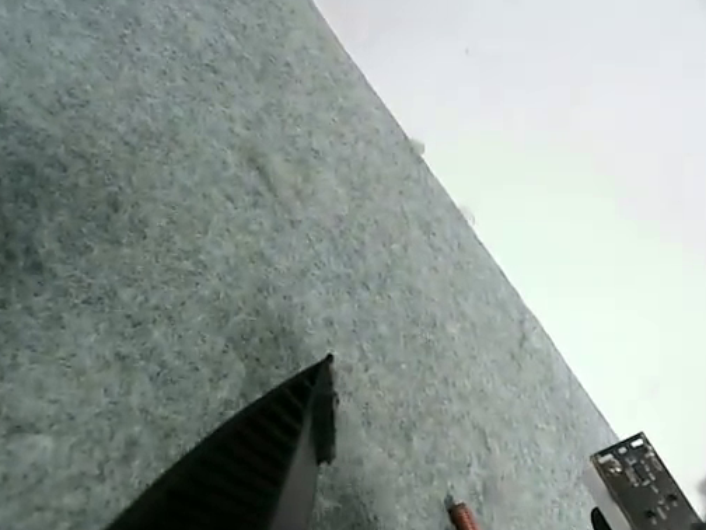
Relative to the point at x=84, y=432, how far back does the point at x=250, y=274 sit? I need it in cm. Answer in a sentence. Along the viewing axis, the point at x=250, y=274 lies beyond the point at x=84, y=432 by 8.0 centimeters.
how far away is the point at x=334, y=257 from the camera in this shot
I need it in cm. Answer in a sentence. Measured from the camera, the point at x=334, y=257 is 31.3 centimeters away.
Tell me which of the point at x=292, y=209 and the point at x=46, y=20 is more distant from the lens. Answer in a sentence. Comparing how far the point at x=292, y=209 and the point at x=46, y=20 are from the camera, the farther is the point at x=292, y=209.
Measure how far the point at x=84, y=432 and the point at x=250, y=274 are from each other. I need it in cm. Answer in a sentence. Measured point to point, the point at x=84, y=432 and the point at x=250, y=274 are 9.8 centimeters apart.
The point at x=478, y=174 is how far from the camera? I need it in cm. Answer in a sentence. The depth of the point at x=478, y=174 is 44.3 centimeters.
Depth reading at the point at x=268, y=222? I need it in cm. Answer in a sentence. Along the camera's viewing axis, the point at x=268, y=222 is 28.6 centimeters out.
Judging from the image, how far is the point at x=334, y=257 from the point at x=478, y=174? I need it in cm. Answer in a sentence. The point at x=478, y=174 lies at a distance from the point at x=334, y=257 of about 17.3 centimeters.
